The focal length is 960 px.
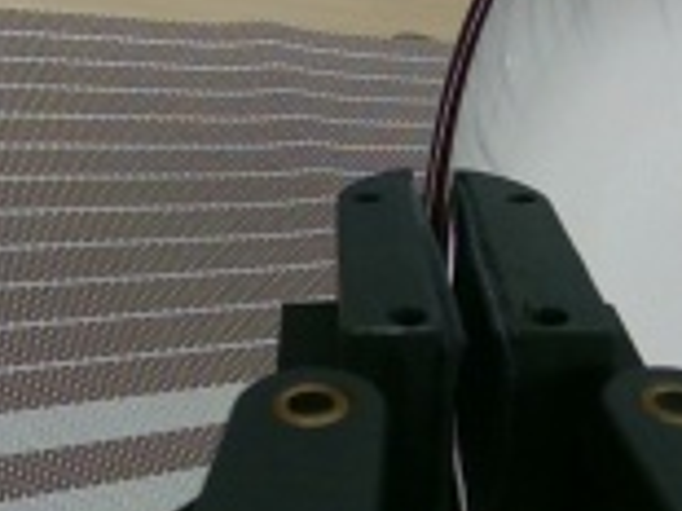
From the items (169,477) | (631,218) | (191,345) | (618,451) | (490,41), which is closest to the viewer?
(618,451)

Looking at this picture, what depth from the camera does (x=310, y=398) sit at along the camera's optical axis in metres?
0.07

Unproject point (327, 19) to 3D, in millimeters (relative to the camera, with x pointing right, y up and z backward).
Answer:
(-6, 99, -394)

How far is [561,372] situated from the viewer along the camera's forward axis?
0.250ft

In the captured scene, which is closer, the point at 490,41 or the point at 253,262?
the point at 490,41

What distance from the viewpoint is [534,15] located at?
0.15 meters

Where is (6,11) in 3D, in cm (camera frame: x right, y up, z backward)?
(-11.5, 8.4, -32.3)

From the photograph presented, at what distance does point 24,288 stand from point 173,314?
42 millimetres

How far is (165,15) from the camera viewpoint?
35.6cm

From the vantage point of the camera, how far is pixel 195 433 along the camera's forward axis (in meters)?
0.26

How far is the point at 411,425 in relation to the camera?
3.09 inches

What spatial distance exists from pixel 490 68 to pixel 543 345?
3.15 inches

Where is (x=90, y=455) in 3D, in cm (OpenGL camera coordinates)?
(-6.3, -5.0, -24.6)

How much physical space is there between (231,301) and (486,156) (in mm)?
158

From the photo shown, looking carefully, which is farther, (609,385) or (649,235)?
(649,235)

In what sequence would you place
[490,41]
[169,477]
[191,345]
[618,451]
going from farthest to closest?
[191,345], [169,477], [490,41], [618,451]

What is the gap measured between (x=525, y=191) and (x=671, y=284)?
7.3 cm

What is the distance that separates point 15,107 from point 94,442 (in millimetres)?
115

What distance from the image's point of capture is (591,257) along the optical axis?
162 millimetres

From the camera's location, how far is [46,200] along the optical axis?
0.28 metres

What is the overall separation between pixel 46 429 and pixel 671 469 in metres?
0.21

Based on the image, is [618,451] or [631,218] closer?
[618,451]

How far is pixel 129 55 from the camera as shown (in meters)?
0.34
